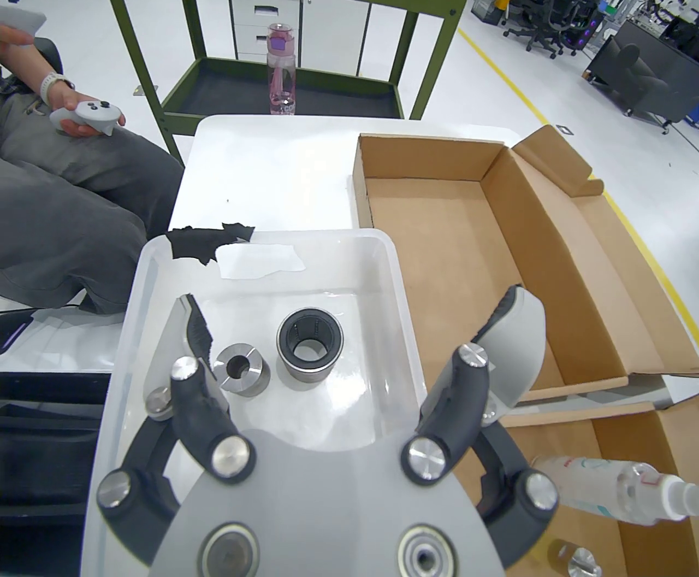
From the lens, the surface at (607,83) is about 2392 mm away.
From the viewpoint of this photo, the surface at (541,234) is 304 mm away.
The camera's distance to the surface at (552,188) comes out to 384 mm.
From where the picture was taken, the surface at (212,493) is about 51 mm away.
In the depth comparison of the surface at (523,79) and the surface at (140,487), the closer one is the surface at (140,487).
